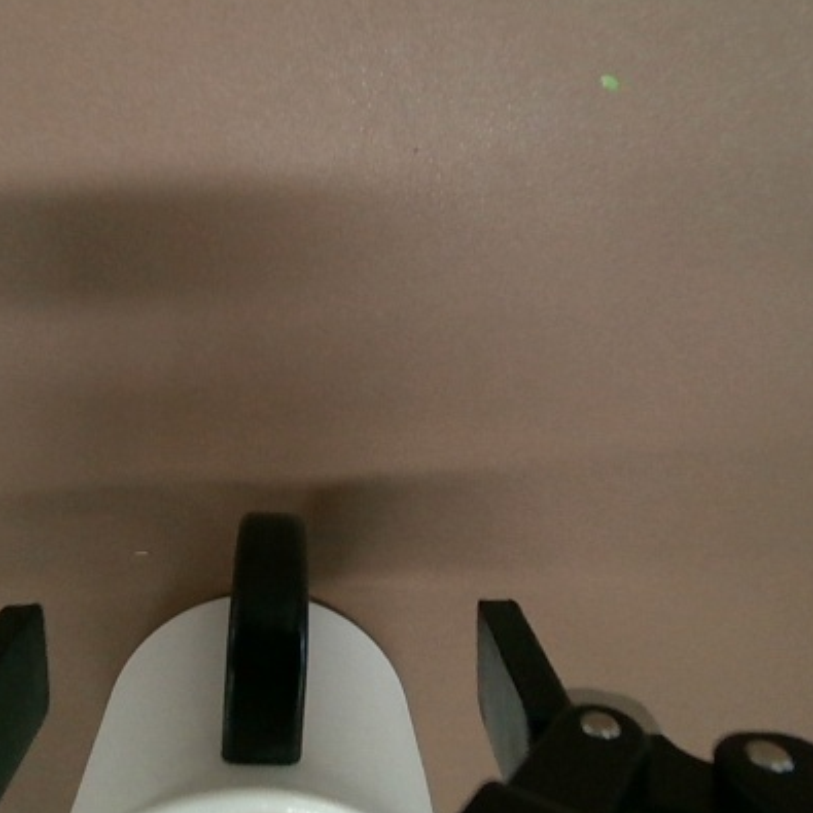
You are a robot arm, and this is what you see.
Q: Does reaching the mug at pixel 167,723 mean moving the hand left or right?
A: left
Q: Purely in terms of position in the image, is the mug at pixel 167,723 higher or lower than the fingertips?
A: lower
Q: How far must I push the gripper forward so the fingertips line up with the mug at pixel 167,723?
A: around 1.5 cm
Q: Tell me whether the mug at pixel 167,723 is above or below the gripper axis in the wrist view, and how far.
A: down 3.2 cm
